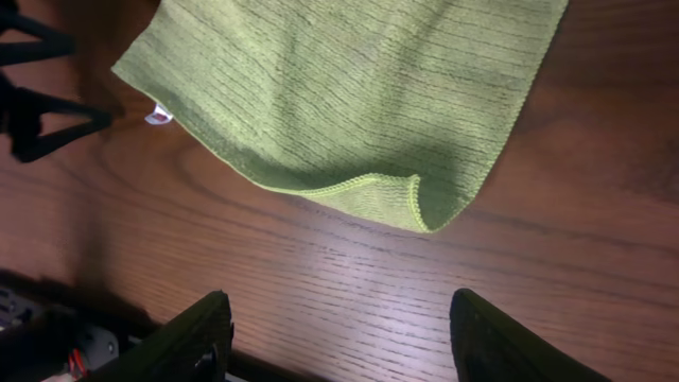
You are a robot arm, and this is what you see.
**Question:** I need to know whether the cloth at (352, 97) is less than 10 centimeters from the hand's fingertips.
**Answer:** No.

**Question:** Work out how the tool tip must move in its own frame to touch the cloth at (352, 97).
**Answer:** Right 1.0 centimeters; up 3.2 centimeters; forward 16.2 centimeters.

